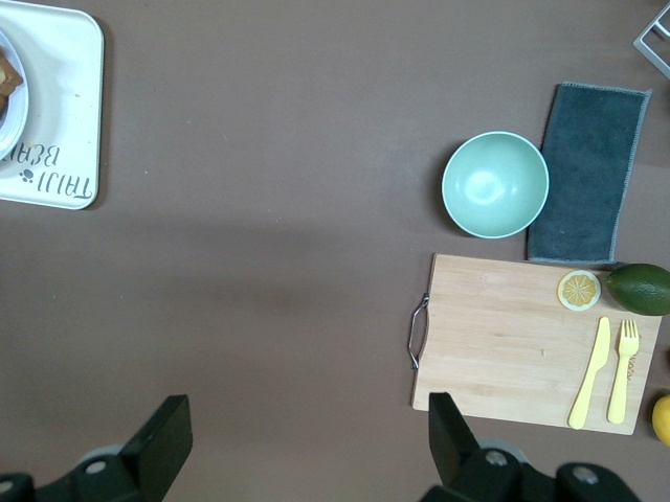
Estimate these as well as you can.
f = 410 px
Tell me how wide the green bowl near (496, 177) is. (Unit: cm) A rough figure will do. 13
